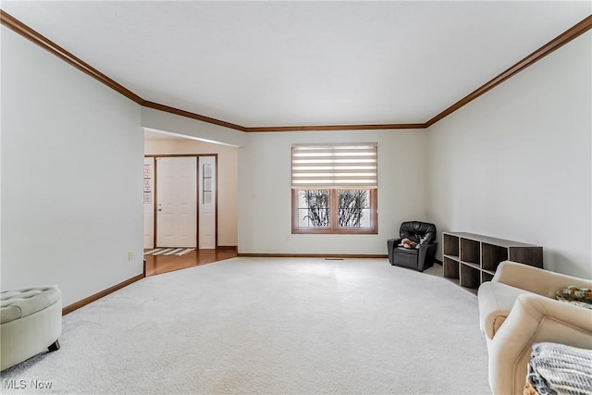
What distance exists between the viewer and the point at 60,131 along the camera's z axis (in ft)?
9.18

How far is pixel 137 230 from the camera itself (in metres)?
4.05

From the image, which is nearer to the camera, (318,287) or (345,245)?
(318,287)

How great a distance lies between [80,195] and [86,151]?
1.69 feet

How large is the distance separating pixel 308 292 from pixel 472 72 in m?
3.26

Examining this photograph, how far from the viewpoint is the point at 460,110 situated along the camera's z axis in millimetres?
4277

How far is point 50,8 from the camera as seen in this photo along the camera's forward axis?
6.93ft

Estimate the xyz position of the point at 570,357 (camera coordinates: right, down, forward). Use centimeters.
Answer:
(111, 65, 112)

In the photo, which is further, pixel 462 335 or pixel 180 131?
pixel 180 131

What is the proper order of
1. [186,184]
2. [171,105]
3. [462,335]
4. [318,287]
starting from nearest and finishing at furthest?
[462,335], [318,287], [171,105], [186,184]

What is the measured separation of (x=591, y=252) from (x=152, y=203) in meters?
7.45

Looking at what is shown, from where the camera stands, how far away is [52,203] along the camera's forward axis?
105 inches

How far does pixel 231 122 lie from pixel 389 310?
13.8ft

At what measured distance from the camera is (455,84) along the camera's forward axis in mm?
3551

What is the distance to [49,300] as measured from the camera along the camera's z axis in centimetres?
204

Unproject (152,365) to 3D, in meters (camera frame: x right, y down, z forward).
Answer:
(-1.00, 1.17, 1.92)

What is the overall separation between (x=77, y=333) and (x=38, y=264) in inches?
29.6

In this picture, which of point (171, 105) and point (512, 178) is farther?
point (171, 105)

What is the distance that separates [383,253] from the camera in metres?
5.48

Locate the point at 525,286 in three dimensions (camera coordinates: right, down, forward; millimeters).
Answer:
(1735, 670, 2074)

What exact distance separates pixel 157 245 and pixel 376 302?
5.58 metres

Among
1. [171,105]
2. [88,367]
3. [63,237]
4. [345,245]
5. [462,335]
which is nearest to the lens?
[88,367]

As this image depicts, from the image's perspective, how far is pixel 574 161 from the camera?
2.39 meters
